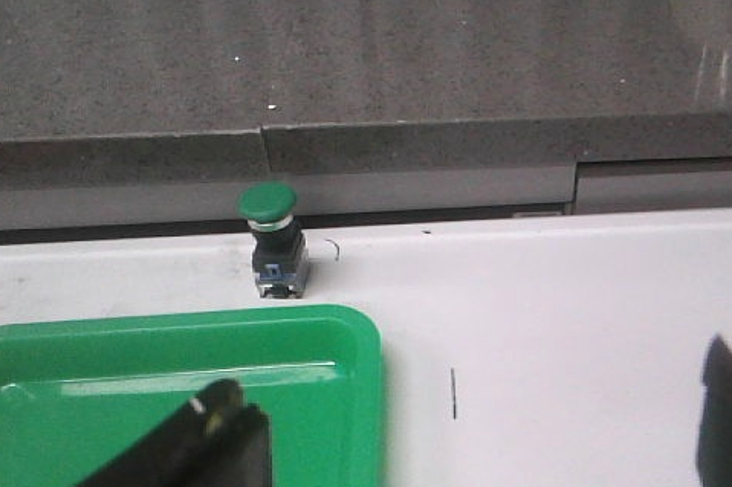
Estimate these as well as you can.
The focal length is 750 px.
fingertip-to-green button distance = 40.0 cm.
